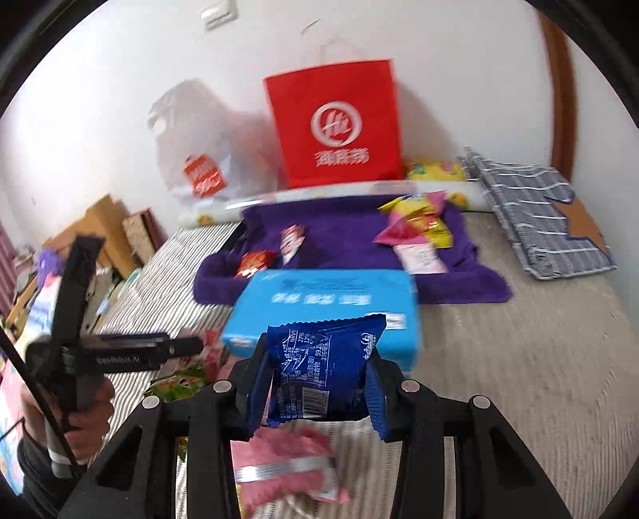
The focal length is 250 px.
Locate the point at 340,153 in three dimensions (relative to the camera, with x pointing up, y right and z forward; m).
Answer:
(0.226, 0.046, 0.408)

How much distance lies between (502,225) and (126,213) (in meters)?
1.140

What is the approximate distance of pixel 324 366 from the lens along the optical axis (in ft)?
0.327

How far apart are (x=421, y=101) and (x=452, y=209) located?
281 millimetres

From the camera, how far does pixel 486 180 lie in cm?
32.1

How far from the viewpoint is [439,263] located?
0.842 ft

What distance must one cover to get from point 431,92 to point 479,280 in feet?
1.407

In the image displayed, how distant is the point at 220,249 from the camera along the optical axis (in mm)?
337

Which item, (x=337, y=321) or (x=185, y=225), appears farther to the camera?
(x=185, y=225)

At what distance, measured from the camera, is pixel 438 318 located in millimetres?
229

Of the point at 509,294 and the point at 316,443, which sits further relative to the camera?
the point at 509,294

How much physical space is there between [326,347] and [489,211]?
43.4 cm

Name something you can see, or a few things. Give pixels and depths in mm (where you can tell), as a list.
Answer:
- blue snack packet [321,369]: 100 mm
- folded grey checked cloth [538,215]
- pink packet [279,458]

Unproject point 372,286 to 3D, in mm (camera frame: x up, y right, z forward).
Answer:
(-7, 47, 198)

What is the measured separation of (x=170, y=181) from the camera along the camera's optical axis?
1.540 ft

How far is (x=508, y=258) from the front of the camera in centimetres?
27.0

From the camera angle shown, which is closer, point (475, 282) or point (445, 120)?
point (475, 282)

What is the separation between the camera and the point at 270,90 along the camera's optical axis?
1.114ft
